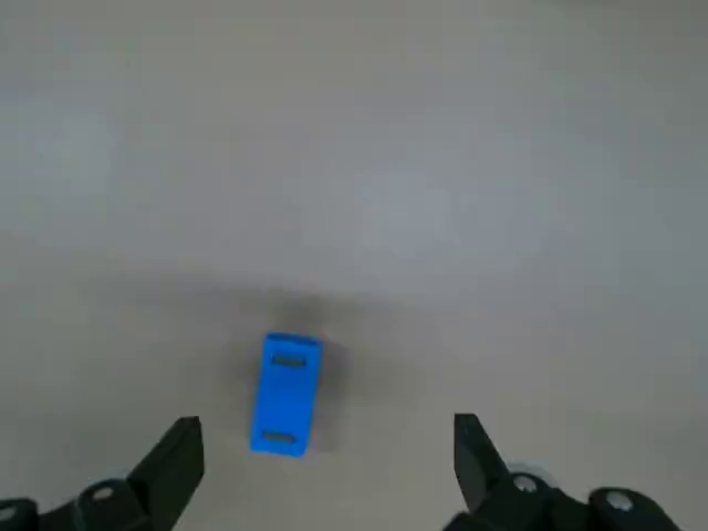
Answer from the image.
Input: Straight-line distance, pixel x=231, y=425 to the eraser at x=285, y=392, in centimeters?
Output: About 8.1 cm apart.
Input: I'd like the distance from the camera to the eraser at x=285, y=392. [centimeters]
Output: 39.5 cm, roughly.
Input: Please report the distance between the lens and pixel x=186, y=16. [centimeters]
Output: Approximately 41.6 cm.
